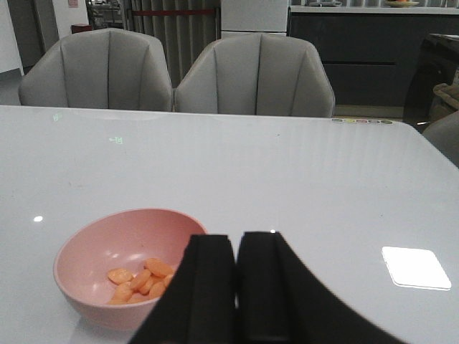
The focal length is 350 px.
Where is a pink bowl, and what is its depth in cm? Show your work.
Location: (125, 238)
Opposite edges: (81, 315), (155, 208)
Span in the image = √((155 − 81)² + (315 − 208)²) = 130 px
Physical span ≈ 12.7 cm
Depth = focal length × physical span / span in the image = 350 × 12.7 / 130 = 34.2 cm
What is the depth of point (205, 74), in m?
1.114
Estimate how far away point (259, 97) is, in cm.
115.3
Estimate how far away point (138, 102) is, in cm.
116.6
